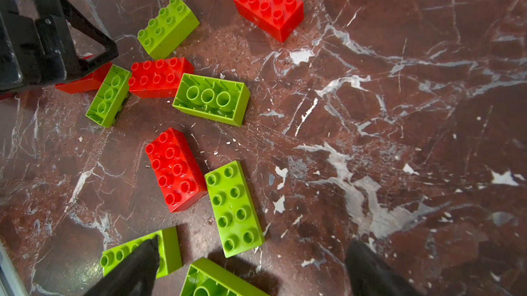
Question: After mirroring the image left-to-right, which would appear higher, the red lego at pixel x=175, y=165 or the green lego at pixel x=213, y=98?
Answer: the green lego

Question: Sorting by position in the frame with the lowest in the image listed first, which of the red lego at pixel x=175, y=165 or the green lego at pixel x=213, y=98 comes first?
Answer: the red lego

